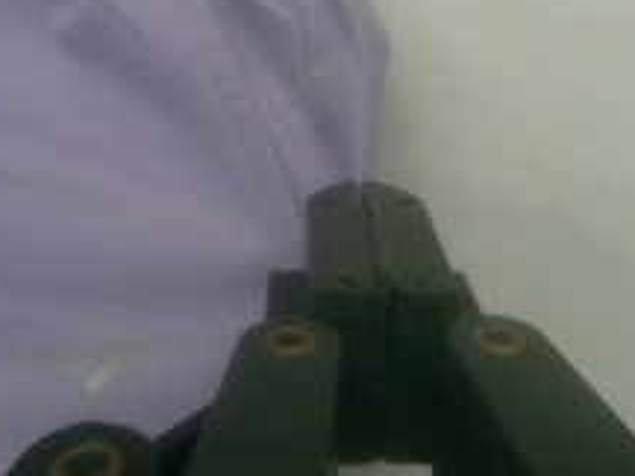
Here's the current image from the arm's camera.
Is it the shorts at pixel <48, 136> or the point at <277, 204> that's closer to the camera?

the point at <277, 204>

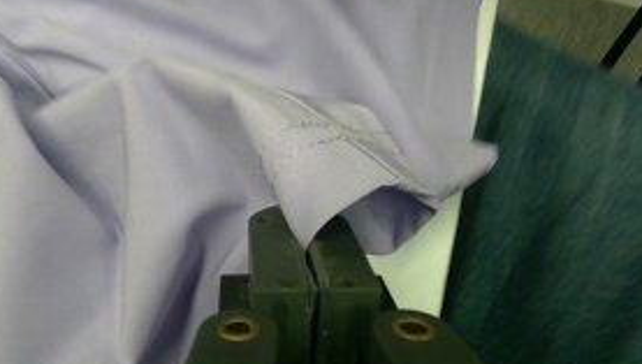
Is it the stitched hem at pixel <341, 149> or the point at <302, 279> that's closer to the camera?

the point at <302, 279>

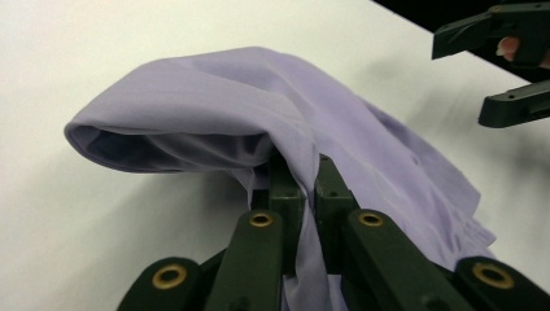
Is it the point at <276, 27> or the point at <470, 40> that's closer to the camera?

the point at <470, 40>

